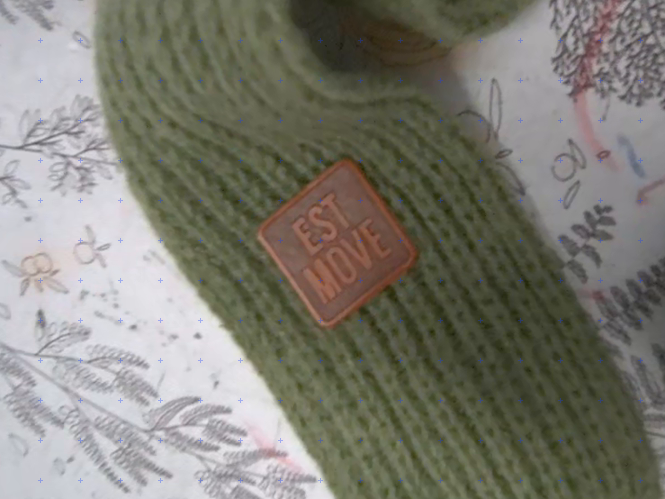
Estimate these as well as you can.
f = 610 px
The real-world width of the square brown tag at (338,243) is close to 1.2 inches.
